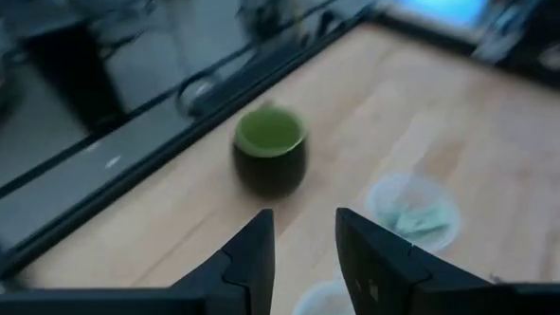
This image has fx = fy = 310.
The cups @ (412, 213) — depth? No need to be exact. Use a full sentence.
The cups @ (412, 213) sits 42 centimeters from the camera.

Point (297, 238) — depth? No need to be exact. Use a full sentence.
Point (297, 238) sits 39 centimeters from the camera.

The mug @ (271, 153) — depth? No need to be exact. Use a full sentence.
The mug @ (271, 153) sits 35 centimeters from the camera.

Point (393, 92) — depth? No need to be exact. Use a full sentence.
Point (393, 92) sits 61 centimeters from the camera.

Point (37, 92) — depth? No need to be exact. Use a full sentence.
Point (37, 92) sits 196 centimeters from the camera.

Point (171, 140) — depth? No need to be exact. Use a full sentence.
Point (171, 140) sits 48 centimeters from the camera.

